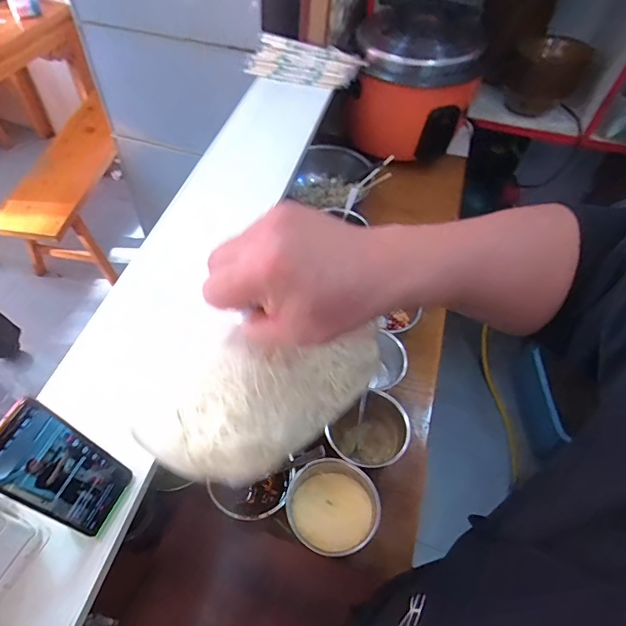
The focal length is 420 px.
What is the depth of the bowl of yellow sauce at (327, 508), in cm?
64.4
